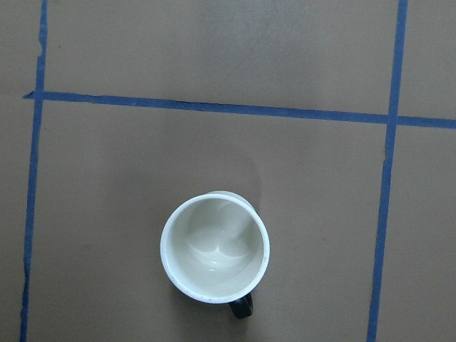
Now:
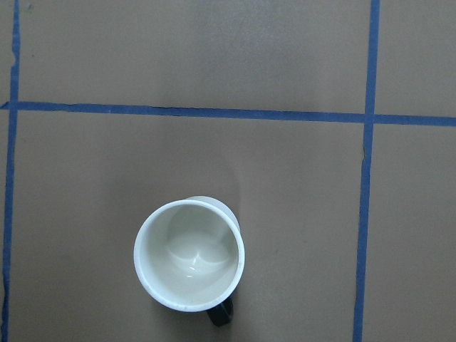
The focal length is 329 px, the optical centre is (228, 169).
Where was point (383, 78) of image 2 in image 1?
[407, 79]
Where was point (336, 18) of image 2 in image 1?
[363, 19]
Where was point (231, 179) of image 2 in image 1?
[252, 175]
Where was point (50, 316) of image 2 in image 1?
[70, 304]
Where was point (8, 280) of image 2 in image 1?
[28, 267]
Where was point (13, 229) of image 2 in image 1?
[36, 217]
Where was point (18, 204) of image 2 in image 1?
[40, 192]
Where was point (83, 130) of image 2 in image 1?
[107, 121]
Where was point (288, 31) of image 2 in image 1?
[315, 30]
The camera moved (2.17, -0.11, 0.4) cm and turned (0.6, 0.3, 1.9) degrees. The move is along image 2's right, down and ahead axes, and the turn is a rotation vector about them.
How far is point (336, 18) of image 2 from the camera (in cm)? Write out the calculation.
In image 1: (363, 19)
Lens distortion: small
Without the rotation = (363, 19) rotated by (-0.6, -0.3, -1.9) degrees = (355, 19)
Shift in x = 355 - 336 = 19 px
Pixels from centre = 355 - 228 = 127 px
Depth = (focal length * move right - pixels from centre * move ahead) / shift = (329 * 2.17 - 127 * 0.4) / 19 = (713.93 - 50.8) / 19 = 663.13 / 19 = 34.9 cm
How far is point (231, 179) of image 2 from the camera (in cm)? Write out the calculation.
In image 1: (252, 175)
Lens distortion: small
Without the rotation = (252, 175) rotated by (-0.6, -0.3, -1.9) degrees = (251, 178)
Shift in x = 251 - 231 = 20 px
Pixels from centre = 251 - 228 = 23 px
Depth = (focal length * move right - pixels from centre * move ahead) / shift = (329 * 2.17 - 23 * 0.4) / 20 = (713.93 - 9.2) / 20 = 704.73 / 20 = 35.2 cm
